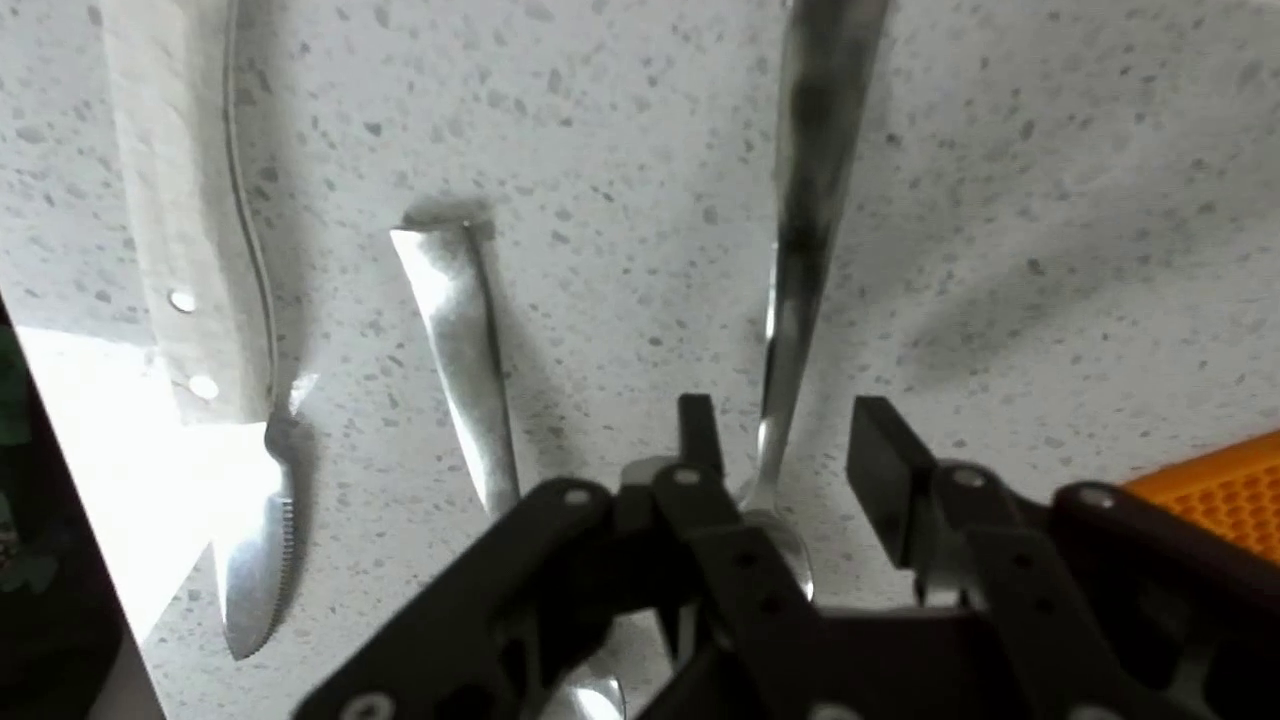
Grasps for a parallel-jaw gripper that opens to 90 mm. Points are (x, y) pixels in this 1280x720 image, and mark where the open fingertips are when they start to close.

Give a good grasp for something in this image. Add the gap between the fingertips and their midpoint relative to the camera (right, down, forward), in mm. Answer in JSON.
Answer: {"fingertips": [[403, 435], [576, 403]], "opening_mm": 47, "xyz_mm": [-40, 14, 184]}

